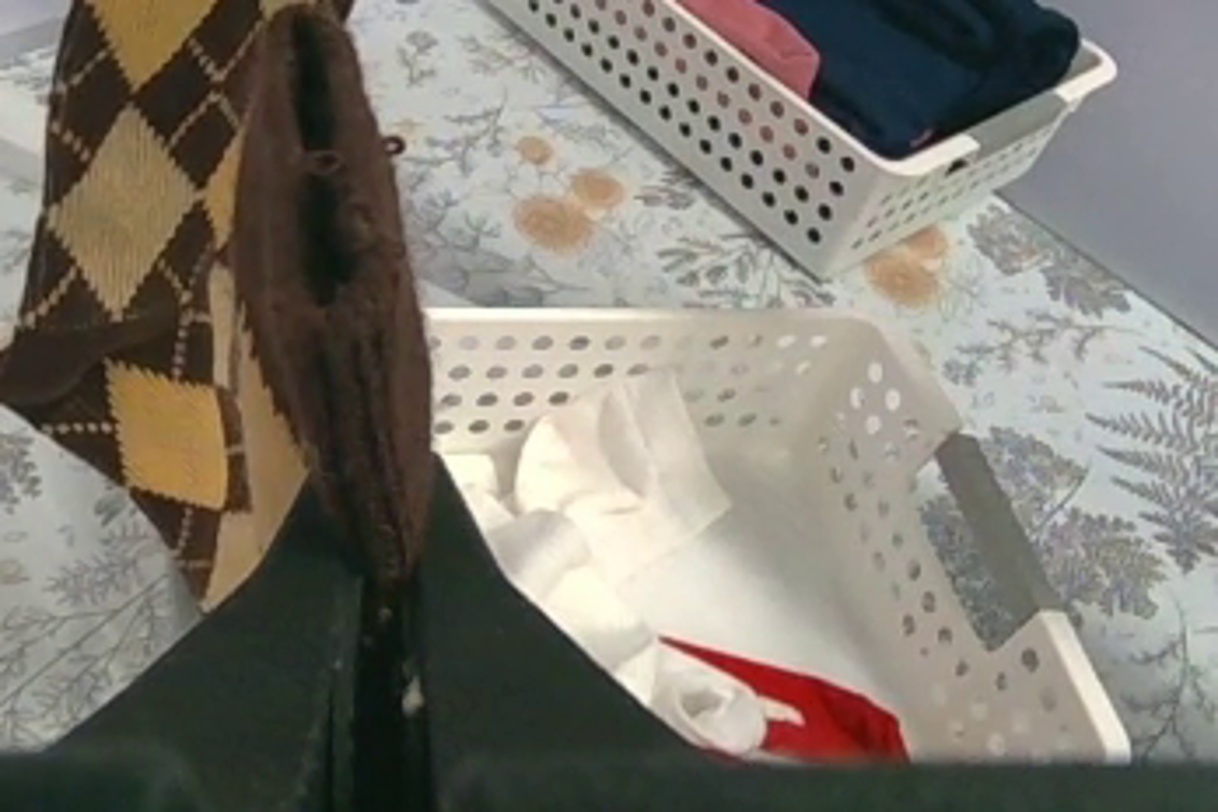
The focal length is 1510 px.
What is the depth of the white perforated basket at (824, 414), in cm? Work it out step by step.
Physical size ≈ 13.8 cm
Edge pixels: (725, 640), (879, 330)
Apparent size = √((879 - 725)² + (640 - 330)²) = 346 px
Depth = focal length · physical size / apparent size = 1510 · 13.8 / 346 = 60.2 cm
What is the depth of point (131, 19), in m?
0.29
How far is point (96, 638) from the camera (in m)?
0.53
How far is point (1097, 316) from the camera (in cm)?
77.4
